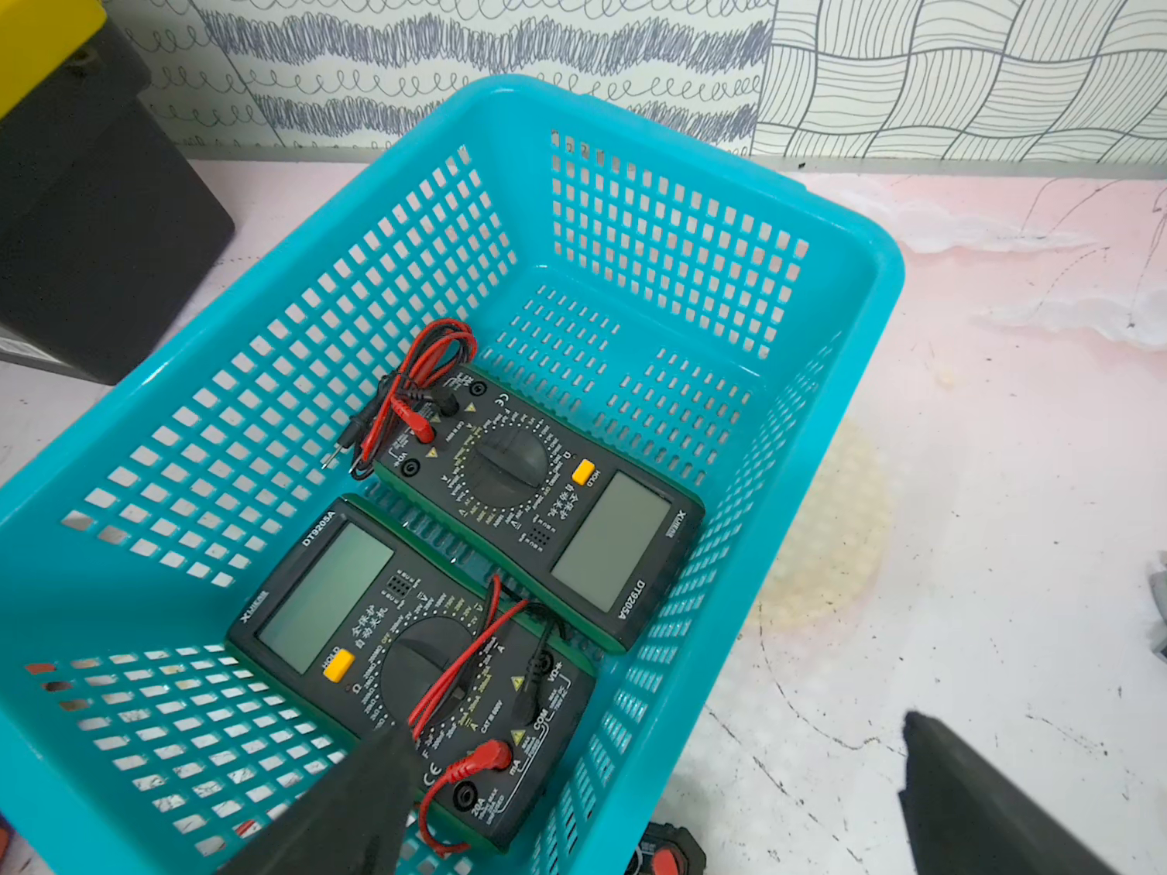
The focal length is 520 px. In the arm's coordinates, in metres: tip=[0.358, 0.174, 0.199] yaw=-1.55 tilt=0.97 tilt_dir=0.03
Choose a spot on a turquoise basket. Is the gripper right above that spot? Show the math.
Turquoise basket: at (674, 295)
Spot straight below the gripper: (651, 756)
Error right in the image ≈ 0.012 m
Error up in the image ≈ 0.245 m
Image right, in the arm's axes = (cos(yaw), sin(yaw)) = (cos(-1.55), sin(-1.55)) = (0.021, -1.000)
Image up, in the arm's axes = (-sin(yaw), cos(yaw)) = (1.000, 0.021)
Move = error right × image right + error up × image up = 0.012 × (0.021, -1.000) + 0.245 × (1.000, 0.021) = (0.245, -0.007) m
New position = tip + move = (0.358, 0.174) + (0.245, -0.007) = (0.603, 0.167) m
Length of the move = √(0.245² + (-0.007)²) = 0.245 m
Lined up (within 0.02 m)? 0.245 ≥ 0.02, so no
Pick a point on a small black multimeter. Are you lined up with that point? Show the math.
Small black multimeter: at (550, 501)
Spot straight below the gripper: (651, 756)
Error right in the image ≈ -0.055 m
Error up in the image ≈ 0.110 m
Image right, in the arm's axes = (cos(yaw), sin(yaw)) = (cos(-1.55), sin(-1.55)) = (0.021, -1.000)
Image up, in the arm's axes = (-sin(yaw), cos(yaw)) = (1.000, 0.021)
Move = error right × image right + error up × image up = -0.055 × (0.021, -1.000) + 0.110 × (1.000, 0.021) = (0.109, 0.057) m
New position = tip + move = (0.358, 0.174) + (0.109, 0.057) = (0.467, 0.231) m
Length of the move = √(0.109² + 0.057²) = 0.123 m
Lined up (within 0.02 m)? 0.123 ≥ 0.02, so no
